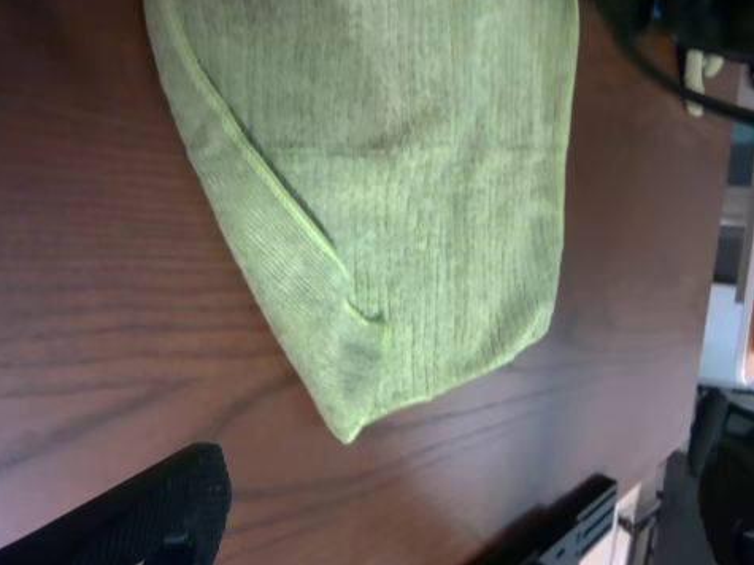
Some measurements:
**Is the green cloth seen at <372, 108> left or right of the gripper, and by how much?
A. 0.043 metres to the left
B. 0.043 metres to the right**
A

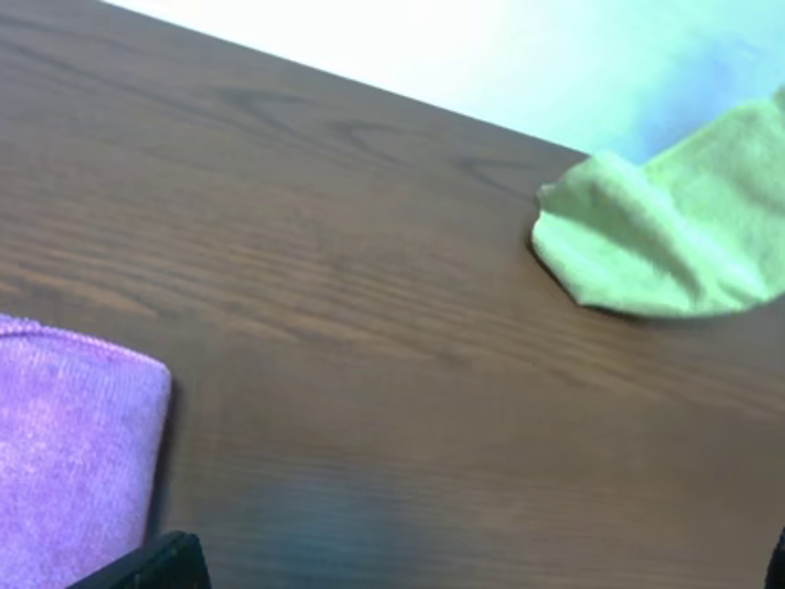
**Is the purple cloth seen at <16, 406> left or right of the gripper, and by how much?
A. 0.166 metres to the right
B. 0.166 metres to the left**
B

